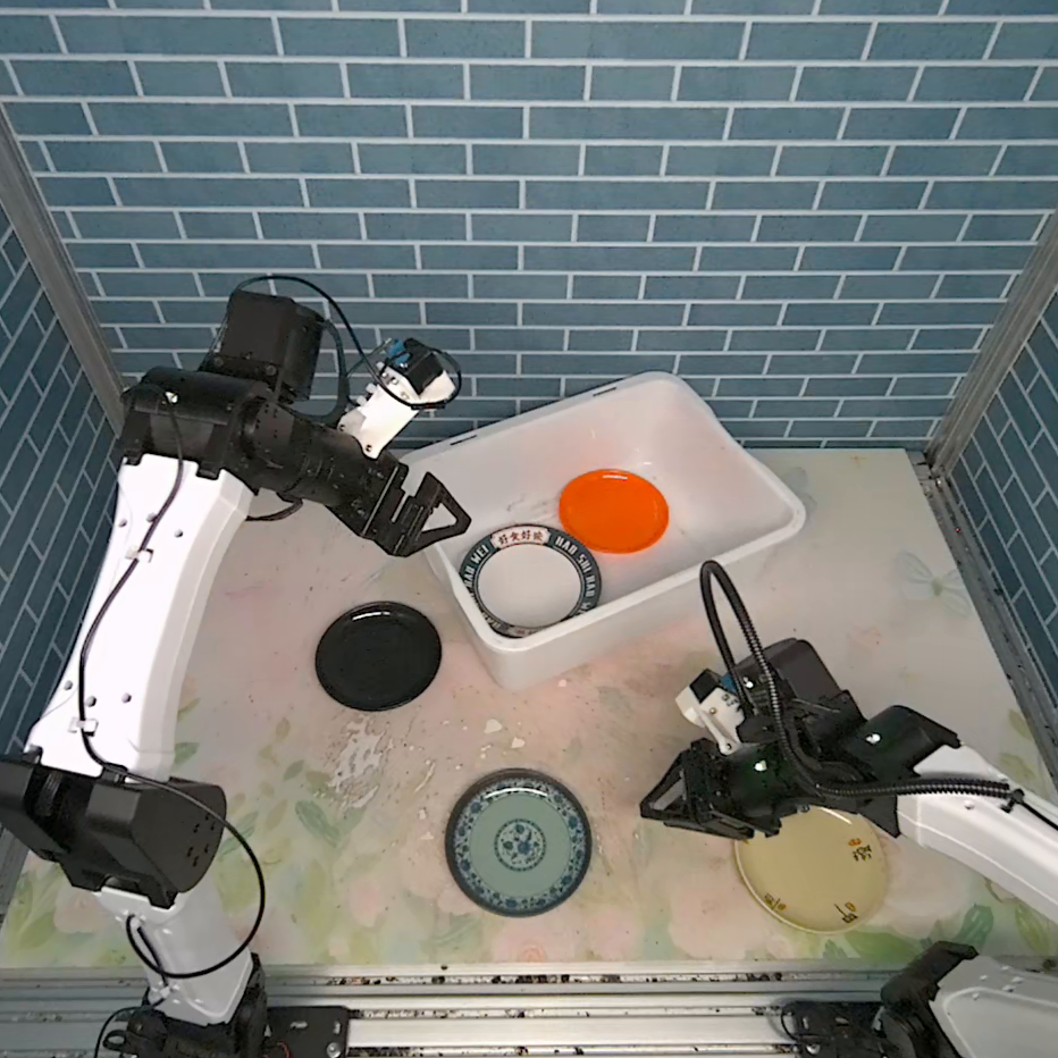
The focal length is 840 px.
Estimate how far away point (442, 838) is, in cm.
87.0
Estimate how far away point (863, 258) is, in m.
1.03
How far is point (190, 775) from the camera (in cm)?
92.5
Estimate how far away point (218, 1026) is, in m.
0.64
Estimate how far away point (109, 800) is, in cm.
43.0
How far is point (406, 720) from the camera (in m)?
0.96
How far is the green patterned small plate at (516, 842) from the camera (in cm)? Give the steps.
Real size ≈ 15.0 cm
Edge pixels: (464, 894), (568, 790)
Size in pixels = sqrt((568 - 464)^2 + (894 - 790)^2) = 147 px
Distance from the camera = focal length * real size / size in pixels = 840 * 15.0 / 147 = 85.7 cm
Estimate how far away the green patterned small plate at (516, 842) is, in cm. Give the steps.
Real size ≈ 14.8 cm
Edge pixels: (464, 790), (568, 894)
Size in pixels = sqrt((568 - 464)^2 + (894 - 790)^2) = 147 px
Distance from the camera = focal length * real size / size in pixels = 840 * 14.8 / 147 = 84.6 cm
